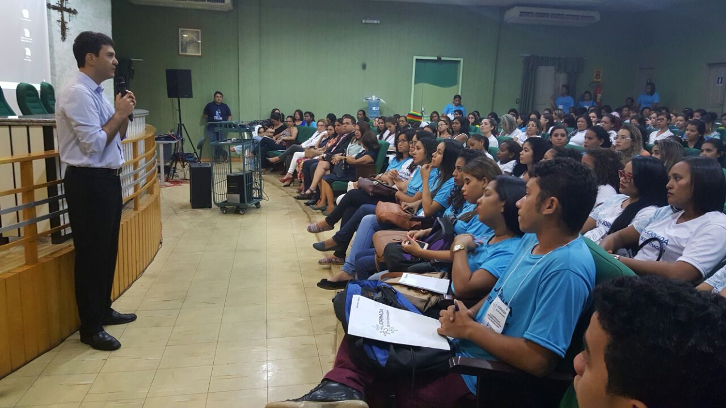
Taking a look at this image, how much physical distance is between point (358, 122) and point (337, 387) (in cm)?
490

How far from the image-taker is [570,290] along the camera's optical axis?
1.27 metres

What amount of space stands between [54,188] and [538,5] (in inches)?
412

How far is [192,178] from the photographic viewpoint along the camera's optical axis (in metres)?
5.86

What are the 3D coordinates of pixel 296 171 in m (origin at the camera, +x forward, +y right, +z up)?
(7.79, -1.02, 0.50)

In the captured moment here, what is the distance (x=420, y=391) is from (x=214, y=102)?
990 centimetres

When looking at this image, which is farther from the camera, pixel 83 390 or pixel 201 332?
pixel 201 332

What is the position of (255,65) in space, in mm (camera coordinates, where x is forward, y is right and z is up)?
(10672, -2252, 2906)

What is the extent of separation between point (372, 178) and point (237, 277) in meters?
1.83

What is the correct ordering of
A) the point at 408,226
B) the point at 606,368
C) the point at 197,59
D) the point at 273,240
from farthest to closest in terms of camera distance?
the point at 197,59 → the point at 273,240 → the point at 408,226 → the point at 606,368

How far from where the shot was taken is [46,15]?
20.9ft

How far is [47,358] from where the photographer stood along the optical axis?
8.11 ft

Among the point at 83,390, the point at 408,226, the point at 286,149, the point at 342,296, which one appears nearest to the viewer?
the point at 342,296

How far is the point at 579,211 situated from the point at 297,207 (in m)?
4.98

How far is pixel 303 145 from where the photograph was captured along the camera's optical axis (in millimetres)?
8391

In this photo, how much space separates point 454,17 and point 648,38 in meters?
4.66

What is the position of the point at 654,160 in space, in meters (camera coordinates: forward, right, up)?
(2.54, 1.46, 0.22)

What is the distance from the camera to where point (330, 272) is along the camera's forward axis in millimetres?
3826

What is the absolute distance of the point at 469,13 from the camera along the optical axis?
37.2ft

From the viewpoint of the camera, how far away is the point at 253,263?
4.02 m

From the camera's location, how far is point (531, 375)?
1295 mm

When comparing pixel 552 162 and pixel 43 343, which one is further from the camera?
pixel 43 343
